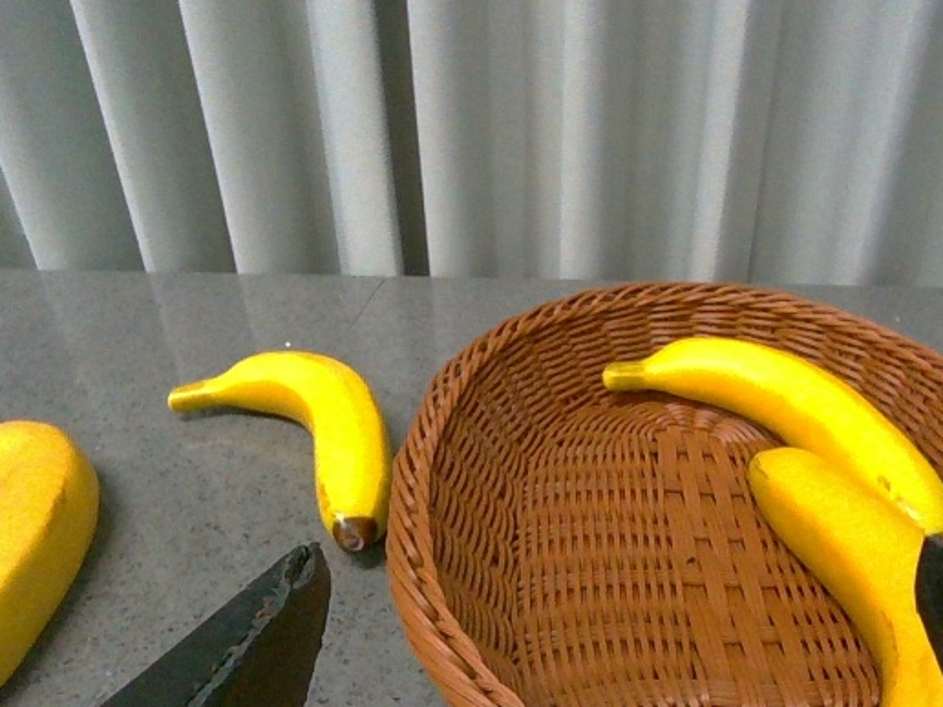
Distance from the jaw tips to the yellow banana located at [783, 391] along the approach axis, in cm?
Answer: About 24.8cm along the axis.
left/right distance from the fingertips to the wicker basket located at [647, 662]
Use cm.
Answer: Roughly 3.0cm to the right.
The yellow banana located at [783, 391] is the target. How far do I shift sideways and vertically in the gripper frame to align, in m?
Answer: The in-plane displacement from the gripper axis to the yellow banana located at [783, 391] amounts to 0.114m to the right and 0.115m down.
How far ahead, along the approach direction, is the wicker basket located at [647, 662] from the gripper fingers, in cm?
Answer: 10.4cm in the pointing direction.
